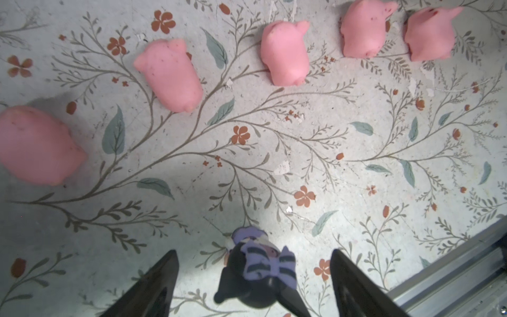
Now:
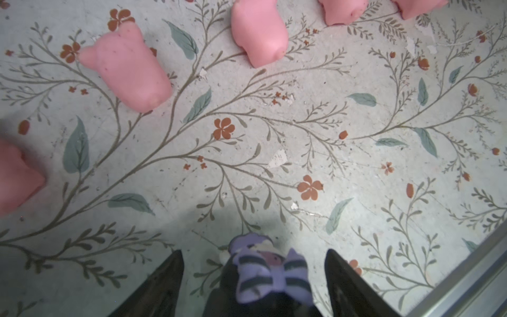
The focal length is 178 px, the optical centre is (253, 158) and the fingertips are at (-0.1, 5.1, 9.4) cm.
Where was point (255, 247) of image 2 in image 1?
[257, 240]
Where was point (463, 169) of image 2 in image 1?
[433, 201]
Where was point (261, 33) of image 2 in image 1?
[287, 62]
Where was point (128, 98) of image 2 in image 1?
[168, 101]
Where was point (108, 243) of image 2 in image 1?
[134, 217]
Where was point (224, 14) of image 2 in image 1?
[255, 31]
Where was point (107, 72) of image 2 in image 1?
[153, 77]
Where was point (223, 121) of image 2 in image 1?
[240, 129]
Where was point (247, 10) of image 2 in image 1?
[278, 39]
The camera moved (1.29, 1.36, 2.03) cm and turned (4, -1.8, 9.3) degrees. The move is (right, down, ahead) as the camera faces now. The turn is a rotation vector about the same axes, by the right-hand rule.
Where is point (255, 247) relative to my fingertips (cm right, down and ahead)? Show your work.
Same point in image 1: (257, 240)
Lens distortion: small, but non-square pixels can throw off triangulation
Estimated depth ≈ 8.5 cm
Right of the camera ≈ 0.1 cm
Down from the camera ≈ 4.0 cm
From the fingertips = (right, down, depth) - fingertips = (0.1, 4.0, 8.5) - (-0.1, 5.1, 9.4) = (0.2, -1.1, -0.9) cm
Would the fingertips close on that exact spot? maybe
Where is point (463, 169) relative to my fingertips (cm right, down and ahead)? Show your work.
Same point in image 1: (433, 201)
Lens distortion: small, but non-square pixels can throw off triangulation
Estimated depth ≈ 15.6 cm
Right of the camera = (x - centre x) · depth / focal length = (463 - 253) · 15.6 / 178 = 18.4 cm
Down from the camera = (y - centre y) · depth / focal length = (169 - 158) · 15.6 / 178 = 1.0 cm
From the fingertips = (right, down, depth) - fingertips = (18.4, 1.0, 15.6) - (-0.1, 5.1, 9.4) = (18.5, -4.1, 6.2) cm
Would the fingertips close on that exact spot? no
